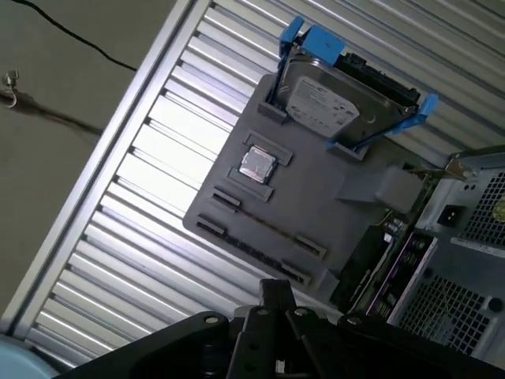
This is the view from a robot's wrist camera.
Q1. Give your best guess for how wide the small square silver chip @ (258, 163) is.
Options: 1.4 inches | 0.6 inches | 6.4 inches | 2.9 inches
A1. 1.4 inches

